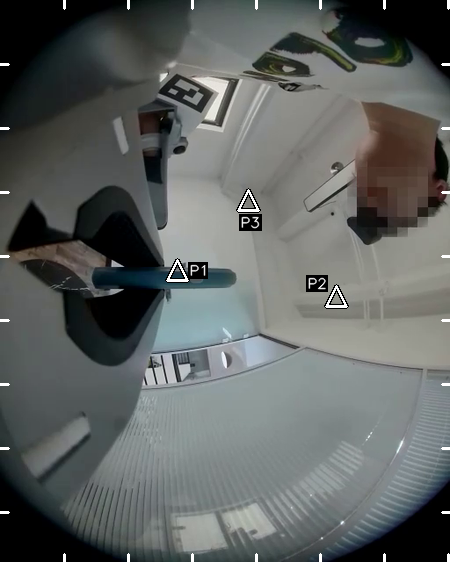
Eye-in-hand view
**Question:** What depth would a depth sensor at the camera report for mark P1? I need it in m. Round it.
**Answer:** The image puts mark P1 at a depth of 0.1 m.

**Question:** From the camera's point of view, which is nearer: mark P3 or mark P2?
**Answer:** In the comparison between mark P3 and mark P2, the closer to the camera is mark P2.

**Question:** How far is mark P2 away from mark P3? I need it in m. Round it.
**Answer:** distance from mark P2 to mark P3 is roughly 2.6 m

